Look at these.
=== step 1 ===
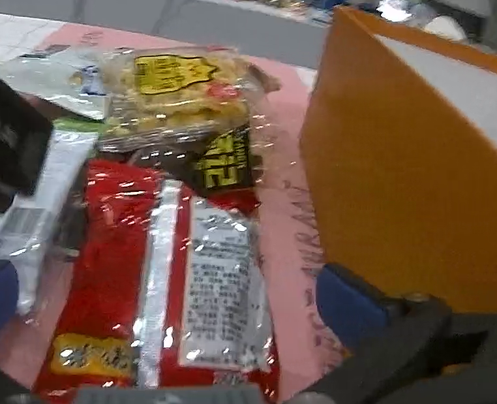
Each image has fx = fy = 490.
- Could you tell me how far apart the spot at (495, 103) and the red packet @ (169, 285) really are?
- Around 0.347 meters
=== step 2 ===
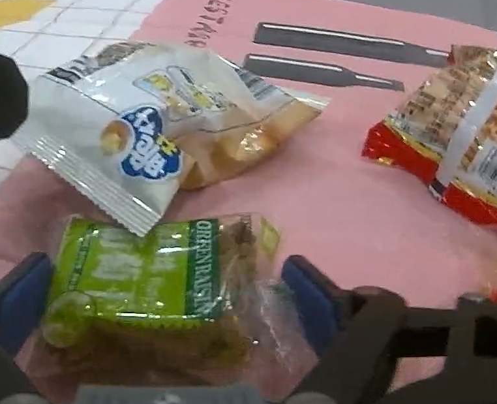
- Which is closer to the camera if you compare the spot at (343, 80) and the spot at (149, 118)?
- The spot at (149, 118)
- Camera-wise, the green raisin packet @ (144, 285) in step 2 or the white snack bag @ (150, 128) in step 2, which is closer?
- The green raisin packet
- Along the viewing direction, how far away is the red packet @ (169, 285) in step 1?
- Around 0.182 meters
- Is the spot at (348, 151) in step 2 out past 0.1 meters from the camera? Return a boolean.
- True
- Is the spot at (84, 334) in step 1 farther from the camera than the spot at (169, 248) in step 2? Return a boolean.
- True
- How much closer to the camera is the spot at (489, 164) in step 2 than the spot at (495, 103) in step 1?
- 0.202 meters
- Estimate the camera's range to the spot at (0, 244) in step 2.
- Around 0.173 meters
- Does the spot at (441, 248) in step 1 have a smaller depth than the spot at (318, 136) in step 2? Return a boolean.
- True
